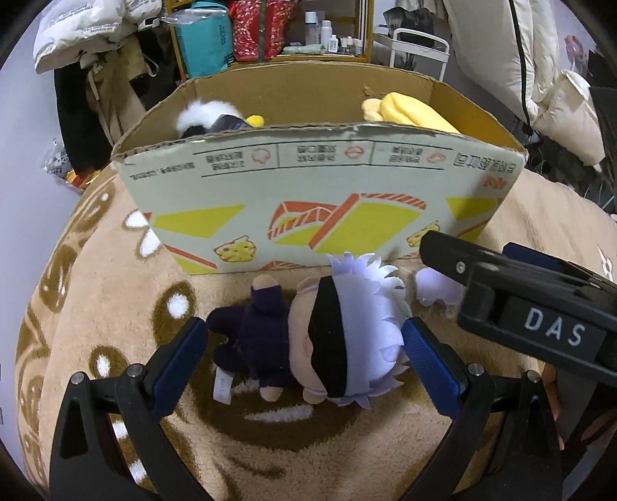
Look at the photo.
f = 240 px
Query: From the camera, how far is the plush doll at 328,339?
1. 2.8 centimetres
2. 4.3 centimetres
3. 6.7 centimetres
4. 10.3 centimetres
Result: 4
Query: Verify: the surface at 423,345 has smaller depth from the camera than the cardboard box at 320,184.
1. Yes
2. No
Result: 1
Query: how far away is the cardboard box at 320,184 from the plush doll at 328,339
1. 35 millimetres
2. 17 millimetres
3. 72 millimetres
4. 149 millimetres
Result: 3
